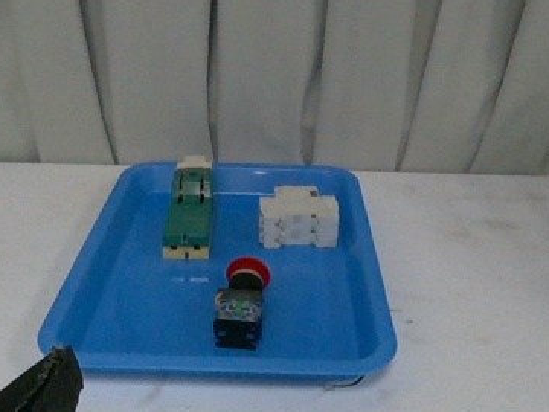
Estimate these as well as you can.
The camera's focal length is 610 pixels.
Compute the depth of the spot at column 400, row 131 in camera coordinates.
0.72m

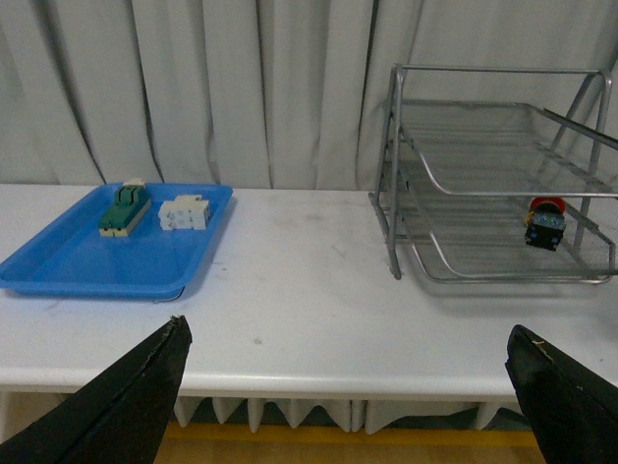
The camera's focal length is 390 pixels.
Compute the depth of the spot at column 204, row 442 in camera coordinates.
1.08m

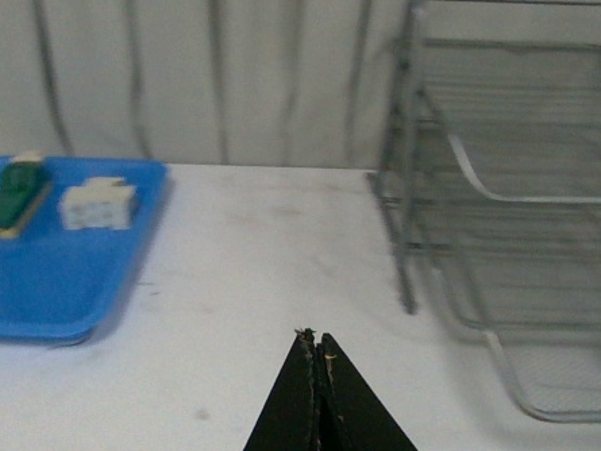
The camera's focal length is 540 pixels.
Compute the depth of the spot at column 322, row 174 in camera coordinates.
0.75m

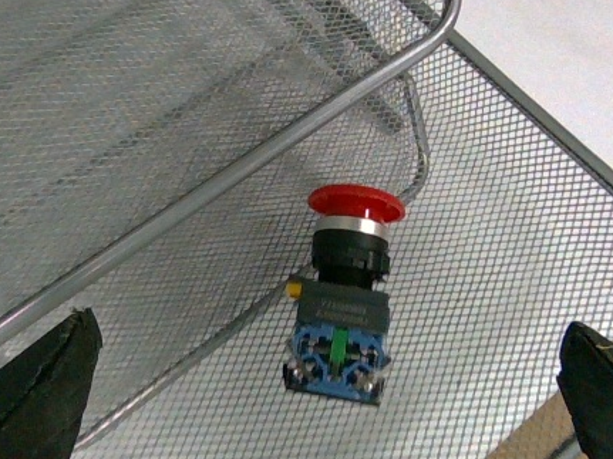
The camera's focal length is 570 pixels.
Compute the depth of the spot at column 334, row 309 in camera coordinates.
0.22m

